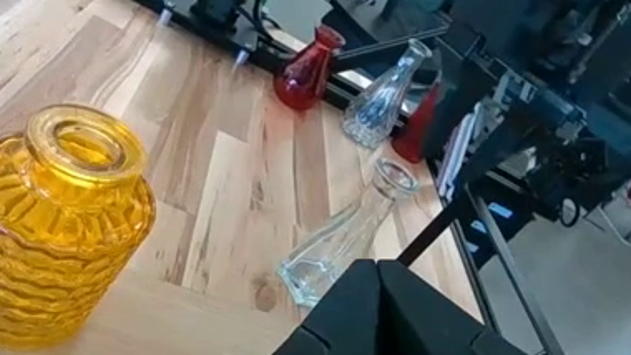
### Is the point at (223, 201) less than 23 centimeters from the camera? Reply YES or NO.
NO

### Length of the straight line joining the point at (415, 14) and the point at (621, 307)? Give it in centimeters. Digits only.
207.2

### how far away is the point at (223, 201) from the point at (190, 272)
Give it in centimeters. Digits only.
9.7

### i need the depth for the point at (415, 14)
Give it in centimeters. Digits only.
255.2

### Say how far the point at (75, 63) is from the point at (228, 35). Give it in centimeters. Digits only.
23.7

